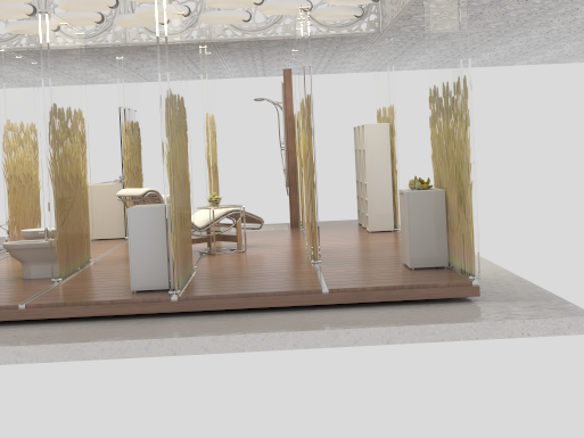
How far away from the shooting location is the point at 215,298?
8389mm

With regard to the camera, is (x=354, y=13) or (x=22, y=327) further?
(x=354, y=13)

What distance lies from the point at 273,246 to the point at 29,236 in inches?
119

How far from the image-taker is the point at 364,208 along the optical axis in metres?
14.4

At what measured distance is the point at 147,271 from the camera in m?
8.74

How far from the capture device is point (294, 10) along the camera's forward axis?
13407mm

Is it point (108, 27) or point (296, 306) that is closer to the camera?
point (296, 306)

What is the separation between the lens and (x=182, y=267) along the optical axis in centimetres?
877

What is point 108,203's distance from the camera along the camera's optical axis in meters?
14.6

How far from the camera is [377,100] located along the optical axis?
1504cm

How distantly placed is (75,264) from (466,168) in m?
4.29

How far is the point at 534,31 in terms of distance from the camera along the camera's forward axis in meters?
15.1

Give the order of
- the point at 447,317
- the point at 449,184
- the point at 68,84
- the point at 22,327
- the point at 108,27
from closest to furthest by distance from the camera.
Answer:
the point at 447,317
the point at 22,327
the point at 449,184
the point at 68,84
the point at 108,27

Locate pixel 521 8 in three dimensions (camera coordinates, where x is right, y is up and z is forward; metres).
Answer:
(2.86, 2.62, 12.40)

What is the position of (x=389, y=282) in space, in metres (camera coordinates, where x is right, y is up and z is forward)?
(0.83, -0.54, 8.61)

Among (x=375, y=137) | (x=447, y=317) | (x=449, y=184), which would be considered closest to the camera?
(x=447, y=317)

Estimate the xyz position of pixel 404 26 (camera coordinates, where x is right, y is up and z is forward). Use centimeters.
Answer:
(155, 265, 1376)

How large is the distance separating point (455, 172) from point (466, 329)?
1.81 metres

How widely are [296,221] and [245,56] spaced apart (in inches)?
132

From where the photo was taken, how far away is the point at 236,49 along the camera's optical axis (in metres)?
15.8

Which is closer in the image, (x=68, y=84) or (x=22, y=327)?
(x=22, y=327)

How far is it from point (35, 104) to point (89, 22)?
4.89 ft

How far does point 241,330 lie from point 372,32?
8.00 meters
